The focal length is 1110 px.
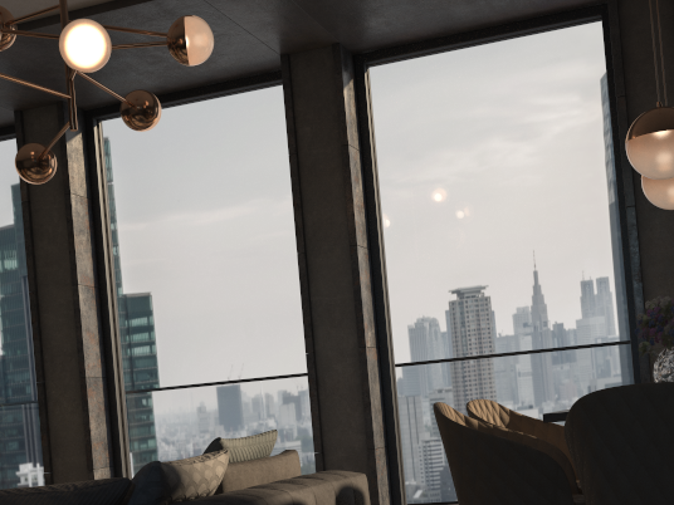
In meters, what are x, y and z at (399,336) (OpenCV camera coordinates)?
(0.38, 0.51, 6.76)

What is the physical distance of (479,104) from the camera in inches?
266

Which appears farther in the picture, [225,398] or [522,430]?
[225,398]

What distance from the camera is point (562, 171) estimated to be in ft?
21.5

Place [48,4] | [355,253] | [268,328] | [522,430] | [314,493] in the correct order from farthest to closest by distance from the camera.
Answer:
[268,328]
[355,253]
[48,4]
[522,430]
[314,493]

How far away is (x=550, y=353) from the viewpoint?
645 centimetres

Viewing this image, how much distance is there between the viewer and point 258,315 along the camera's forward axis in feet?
23.2

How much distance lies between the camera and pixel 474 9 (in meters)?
6.45

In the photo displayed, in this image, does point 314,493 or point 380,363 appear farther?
point 380,363

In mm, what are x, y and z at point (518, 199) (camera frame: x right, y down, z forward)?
(1059, -303, 6612)

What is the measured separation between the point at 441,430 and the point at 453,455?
0.31 feet

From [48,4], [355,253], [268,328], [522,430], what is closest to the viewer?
[522,430]

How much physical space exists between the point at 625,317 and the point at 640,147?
2.75m

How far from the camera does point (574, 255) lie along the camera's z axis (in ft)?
21.2

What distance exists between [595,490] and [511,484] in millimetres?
607

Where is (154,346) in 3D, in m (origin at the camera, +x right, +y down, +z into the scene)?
(-1.21, 0.62, 7.30)

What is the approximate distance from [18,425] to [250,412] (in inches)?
69.7

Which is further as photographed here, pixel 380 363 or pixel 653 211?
pixel 380 363

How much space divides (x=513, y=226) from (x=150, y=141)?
2495 mm

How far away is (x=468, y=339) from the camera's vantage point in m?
6.61

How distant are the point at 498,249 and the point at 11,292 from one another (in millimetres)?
3408

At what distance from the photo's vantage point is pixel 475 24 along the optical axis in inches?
264

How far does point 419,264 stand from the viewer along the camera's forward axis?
677cm
